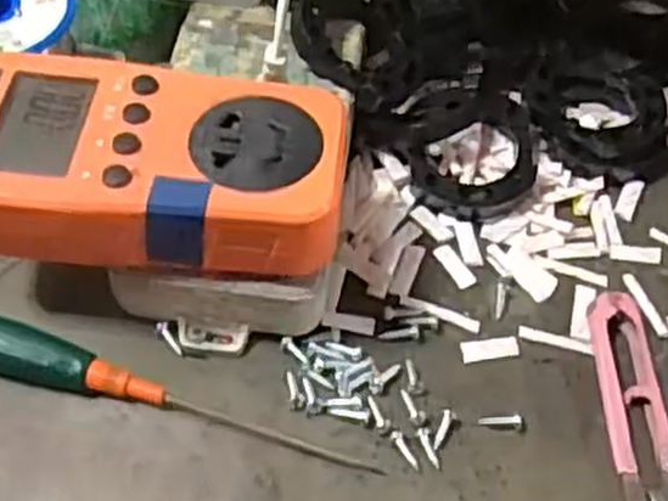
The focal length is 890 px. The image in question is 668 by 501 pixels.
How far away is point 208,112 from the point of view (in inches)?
11.46

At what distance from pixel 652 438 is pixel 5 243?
0.725ft

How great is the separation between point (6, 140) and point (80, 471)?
0.108m

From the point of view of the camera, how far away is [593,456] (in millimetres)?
297

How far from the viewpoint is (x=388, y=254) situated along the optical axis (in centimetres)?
34.1

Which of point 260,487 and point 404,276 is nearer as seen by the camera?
point 260,487

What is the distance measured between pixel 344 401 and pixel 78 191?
0.111 metres

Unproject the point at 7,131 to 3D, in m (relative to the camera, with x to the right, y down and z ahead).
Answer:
(-0.104, -0.038, 0.286)

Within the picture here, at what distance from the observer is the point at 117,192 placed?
0.272 metres

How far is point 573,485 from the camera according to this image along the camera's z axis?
0.950 ft

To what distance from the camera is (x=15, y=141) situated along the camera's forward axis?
28.4 cm

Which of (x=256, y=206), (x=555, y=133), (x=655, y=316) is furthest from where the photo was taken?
(x=555, y=133)

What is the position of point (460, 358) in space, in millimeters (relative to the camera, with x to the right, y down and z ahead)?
(45, 38, 318)

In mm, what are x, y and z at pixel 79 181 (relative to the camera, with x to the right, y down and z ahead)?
(-78, -21, 273)

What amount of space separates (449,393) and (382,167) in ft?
0.337

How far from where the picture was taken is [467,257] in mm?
343

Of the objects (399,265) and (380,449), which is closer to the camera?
(380,449)

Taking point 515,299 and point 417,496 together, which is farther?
point 515,299

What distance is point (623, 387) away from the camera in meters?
0.311

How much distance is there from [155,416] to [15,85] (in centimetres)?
11.9

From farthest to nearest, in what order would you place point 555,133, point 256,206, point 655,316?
point 555,133 → point 655,316 → point 256,206

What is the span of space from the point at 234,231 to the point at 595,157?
6.66 inches

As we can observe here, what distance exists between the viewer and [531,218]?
0.356 m
